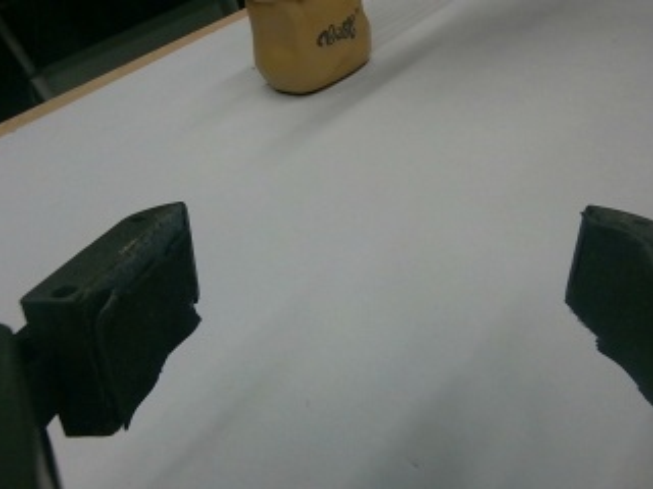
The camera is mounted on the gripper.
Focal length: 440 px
Give me the range from the camera to the spot at (156, 37). 1660 mm
Work out how far the spot at (152, 141) is from the camera's viewpoint. 306 mm
please estimate depth for the spot at (203, 84) 363 mm
depth from camera for the spot at (309, 310) 173 mm
Quick check: how far is the spot at (203, 84) from the spot at (147, 241)? 314 mm
How far does the spot at (147, 241) lie from the point of view of this shot? 84 mm
For the log: distance between the spot at (309, 310) and the spot at (631, 302)? 116 mm
how far away is the spot at (631, 302) from the camera in this shot 76 mm
